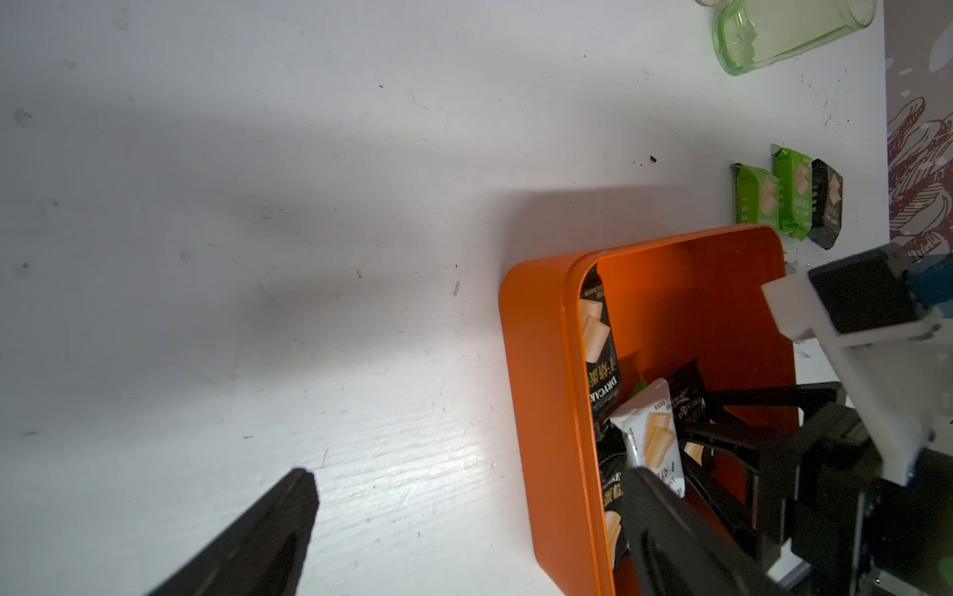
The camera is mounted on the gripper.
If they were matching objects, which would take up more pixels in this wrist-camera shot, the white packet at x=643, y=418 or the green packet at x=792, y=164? The white packet
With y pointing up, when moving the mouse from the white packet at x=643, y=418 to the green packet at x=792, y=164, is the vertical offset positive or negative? Positive
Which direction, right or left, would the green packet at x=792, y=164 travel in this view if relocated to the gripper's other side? Left
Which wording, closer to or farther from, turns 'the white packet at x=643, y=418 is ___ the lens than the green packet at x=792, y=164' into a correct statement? Closer to
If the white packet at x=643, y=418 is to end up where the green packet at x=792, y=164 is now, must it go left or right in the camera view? Right
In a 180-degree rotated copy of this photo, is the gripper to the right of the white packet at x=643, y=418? Yes
